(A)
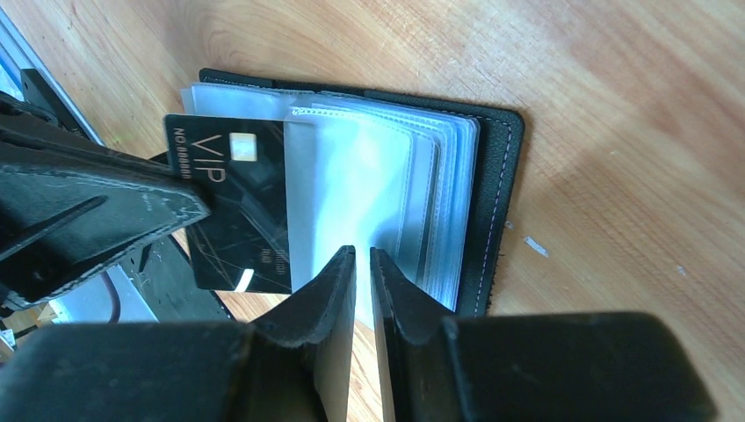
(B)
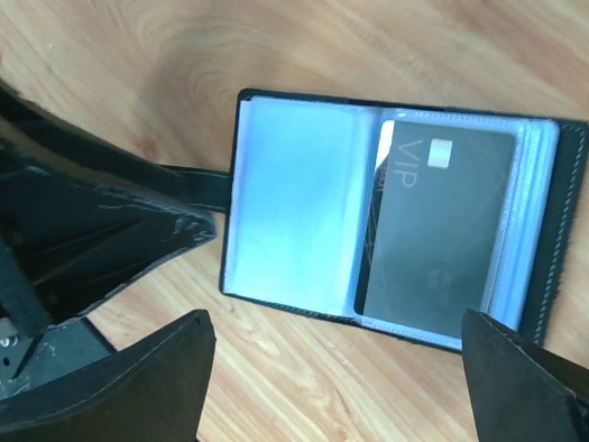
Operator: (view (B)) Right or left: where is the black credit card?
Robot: Right
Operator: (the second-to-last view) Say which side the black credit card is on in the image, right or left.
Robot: Left
